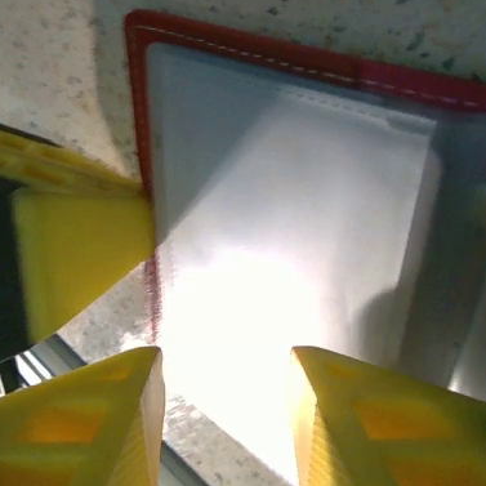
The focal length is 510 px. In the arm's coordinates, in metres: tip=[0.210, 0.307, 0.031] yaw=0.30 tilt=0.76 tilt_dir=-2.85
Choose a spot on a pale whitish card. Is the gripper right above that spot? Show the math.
Pale whitish card: pixel (320, 219)
Going straight down, the gripper lands at: (287, 321)
Offset right in the picture ≈ 0.005 m
Offset up in the picture ≈ 0.027 m
Picture right, in the arm's axes = (cos(yaw), sin(yaw)) = (cos(0.30), sin(0.30)) = (0.955, 0.296)
Picture up, in the arm's axes = (-sin(yaw), cos(yaw)) = (-0.296, 0.955)
Move = offset right × picture right + offset up × picture up = 0.005 × (0.955, 0.296) + 0.027 × (-0.296, 0.955) = (-0.003, 0.027) m
New position = tip + move = (0.210, 0.307) + (-0.003, 0.027) = (0.207, 0.334) m
Distance to move = √((-0.003)² + 0.027²) = 0.027 m
Lined up (within 0.02 m)? 0.027 ≥ 0.02, so no
